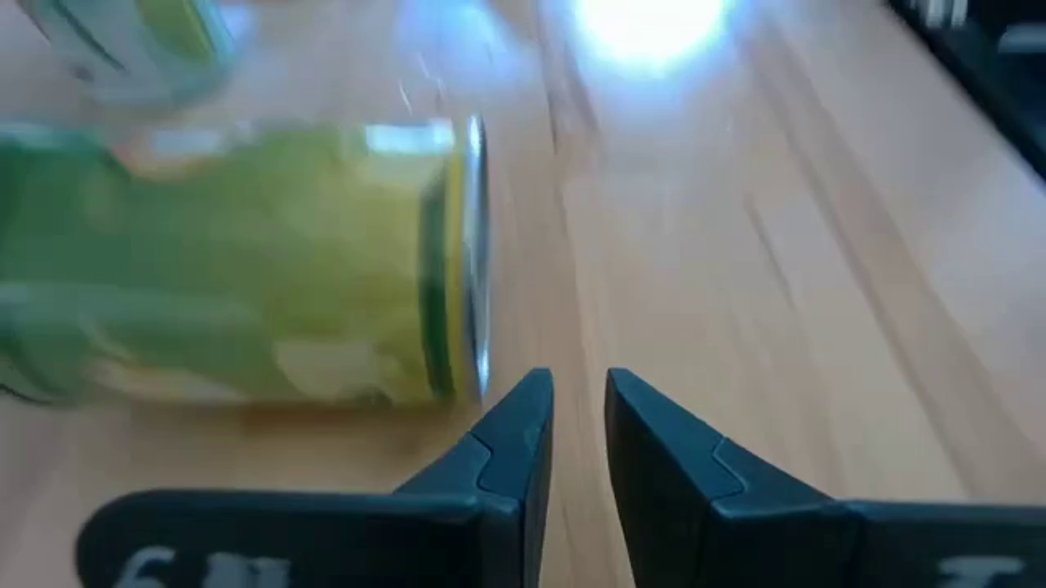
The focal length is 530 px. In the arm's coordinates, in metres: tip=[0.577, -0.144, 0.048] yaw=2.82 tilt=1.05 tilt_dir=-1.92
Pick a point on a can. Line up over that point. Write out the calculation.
Can: at (147, 48)
Where the gripper would land: (560, 465)
Gap right in the picture ≈ -0.156 m
Gap up in the picture ≈ 0.148 m
Picture right, in the arm's axes = (cos(yaw), sin(yaw)) = (cos(2.82), sin(2.82)) = (-0.949, 0.316)
Picture up, in the arm's axes = (-sin(yaw), cos(yaw)) = (-0.316, -0.949)
Move = gap right · picture right + gap up · picture up = -0.156 · (-0.949, 0.316) + 0.148 · (-0.316, -0.949) = (0.101, -0.190) m
Target = tip + move = (0.577, -0.144) + (0.101, -0.190) = (0.678, -0.334) m
Distance to move = √(0.101² + (-0.190)²) = 0.215 m
Lined up before the move (within 0.02 m)? 0.215 ≥ 0.02, so no
